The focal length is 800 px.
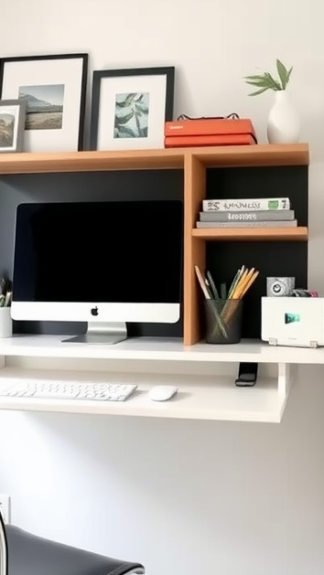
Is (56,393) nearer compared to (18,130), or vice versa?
(56,393)

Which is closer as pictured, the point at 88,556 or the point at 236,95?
the point at 88,556

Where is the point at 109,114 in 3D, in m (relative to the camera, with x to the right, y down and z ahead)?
(-0.15, -0.50, 2.33)

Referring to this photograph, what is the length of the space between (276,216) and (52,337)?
74 cm

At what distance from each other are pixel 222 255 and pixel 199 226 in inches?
9.1

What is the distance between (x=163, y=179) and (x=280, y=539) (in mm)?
1071

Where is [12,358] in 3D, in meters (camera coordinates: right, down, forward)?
(-0.46, 0.22, 2.42)

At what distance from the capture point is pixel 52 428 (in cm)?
238

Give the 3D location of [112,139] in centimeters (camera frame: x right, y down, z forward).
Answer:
(-14, -42, 232)

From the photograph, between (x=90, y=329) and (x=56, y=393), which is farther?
(x=90, y=329)

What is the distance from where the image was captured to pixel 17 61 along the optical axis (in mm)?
2407

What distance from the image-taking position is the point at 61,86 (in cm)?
237

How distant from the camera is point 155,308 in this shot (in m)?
2.14

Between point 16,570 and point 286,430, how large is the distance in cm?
85

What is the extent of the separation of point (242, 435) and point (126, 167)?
83cm

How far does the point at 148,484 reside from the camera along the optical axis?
7.59 ft

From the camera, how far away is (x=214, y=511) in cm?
227

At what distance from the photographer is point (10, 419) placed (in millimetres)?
2410

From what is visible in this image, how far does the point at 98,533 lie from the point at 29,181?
1071mm

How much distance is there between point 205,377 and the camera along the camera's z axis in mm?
2232

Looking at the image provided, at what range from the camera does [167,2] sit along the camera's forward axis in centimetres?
233
